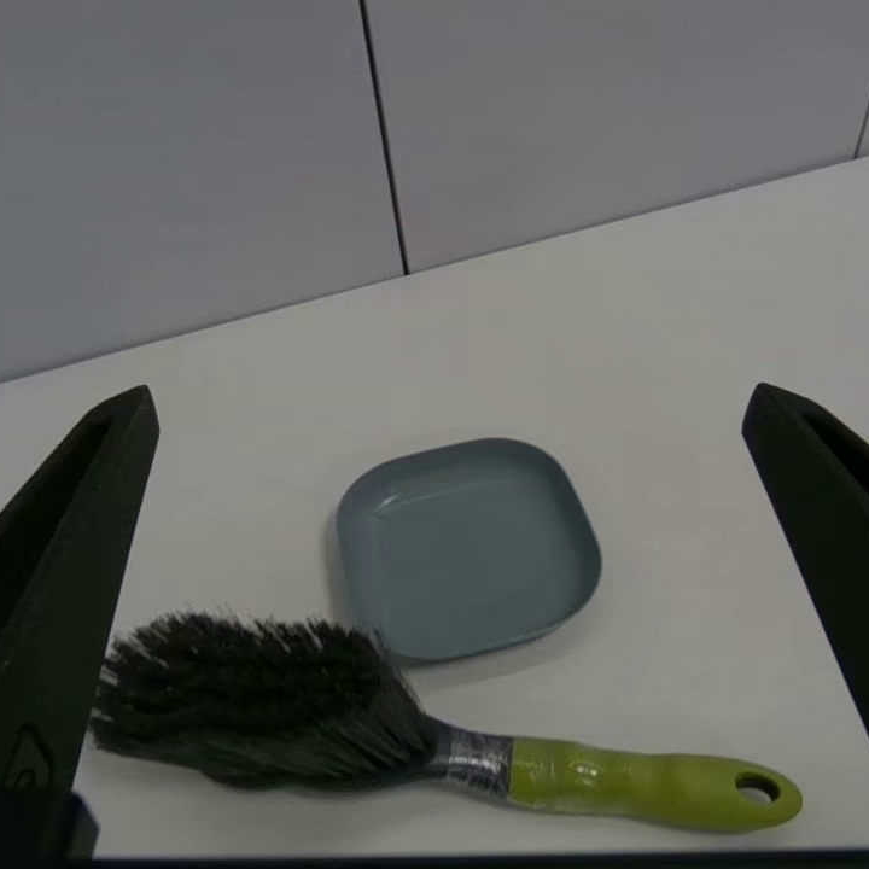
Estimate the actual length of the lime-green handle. 11.5cm
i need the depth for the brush 31.3cm
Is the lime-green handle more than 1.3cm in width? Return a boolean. true
